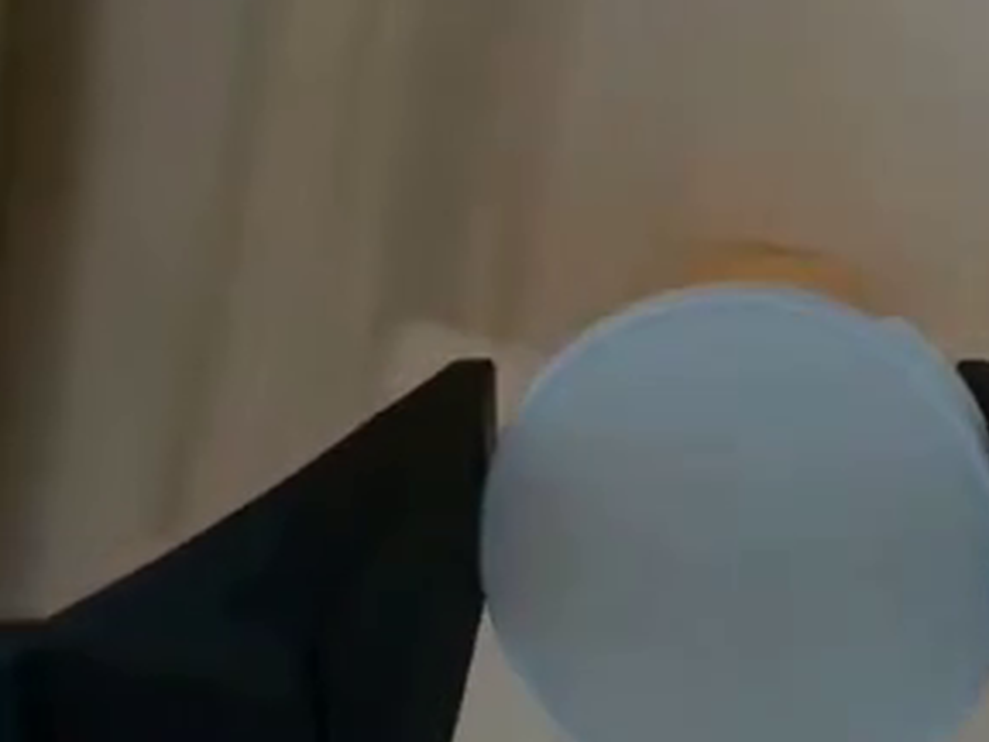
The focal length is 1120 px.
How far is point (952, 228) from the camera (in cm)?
17.1
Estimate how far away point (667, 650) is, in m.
0.090
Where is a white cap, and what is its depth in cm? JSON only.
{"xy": [740, 547], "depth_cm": 8.9}
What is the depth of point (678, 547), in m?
0.089
